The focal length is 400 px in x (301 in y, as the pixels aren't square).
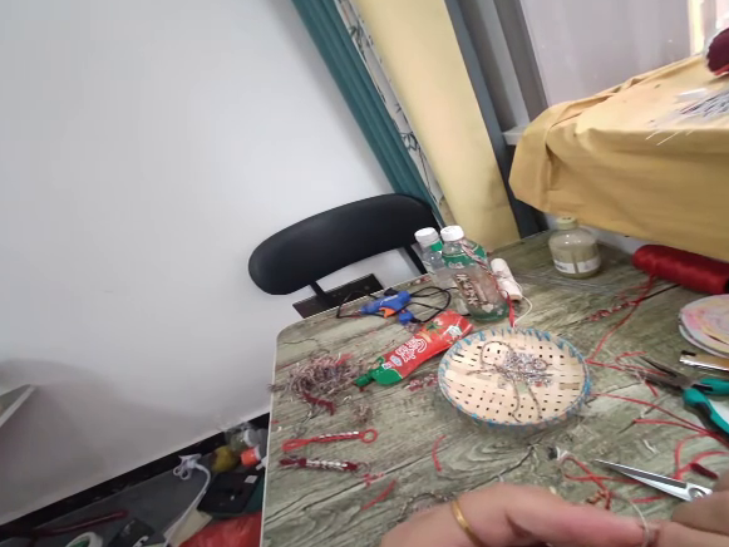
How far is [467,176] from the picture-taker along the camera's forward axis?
0.731 metres

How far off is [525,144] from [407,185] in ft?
1.093

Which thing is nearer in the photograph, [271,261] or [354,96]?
[354,96]

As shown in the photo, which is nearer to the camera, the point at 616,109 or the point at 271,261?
the point at 616,109

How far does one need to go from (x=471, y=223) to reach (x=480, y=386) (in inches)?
17.52

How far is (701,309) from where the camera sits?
48.1cm

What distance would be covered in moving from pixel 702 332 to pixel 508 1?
64.5 centimetres

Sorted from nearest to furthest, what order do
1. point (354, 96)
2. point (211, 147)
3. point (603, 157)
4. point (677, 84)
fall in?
1. point (603, 157)
2. point (677, 84)
3. point (354, 96)
4. point (211, 147)

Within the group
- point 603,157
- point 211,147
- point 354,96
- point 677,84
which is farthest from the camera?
point 211,147

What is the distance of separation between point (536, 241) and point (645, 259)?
10.16 inches

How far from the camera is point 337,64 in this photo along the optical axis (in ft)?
2.463

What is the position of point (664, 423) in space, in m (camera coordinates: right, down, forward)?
(0.309, 0.203, 0.401)

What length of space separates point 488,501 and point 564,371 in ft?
1.410

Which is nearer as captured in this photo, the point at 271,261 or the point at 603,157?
the point at 603,157

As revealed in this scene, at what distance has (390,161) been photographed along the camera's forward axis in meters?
0.898

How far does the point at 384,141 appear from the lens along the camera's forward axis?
2.747ft

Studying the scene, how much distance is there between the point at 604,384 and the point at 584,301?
19.4 centimetres

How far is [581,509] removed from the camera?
4.73 inches

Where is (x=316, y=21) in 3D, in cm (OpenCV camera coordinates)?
(-8.7, -61.7, 69.3)

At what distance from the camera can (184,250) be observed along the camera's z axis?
1076 mm

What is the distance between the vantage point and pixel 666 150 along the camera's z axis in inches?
15.39

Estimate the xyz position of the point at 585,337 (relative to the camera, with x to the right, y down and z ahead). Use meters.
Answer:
(0.310, 0.117, 0.542)

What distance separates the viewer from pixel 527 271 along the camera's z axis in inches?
29.37
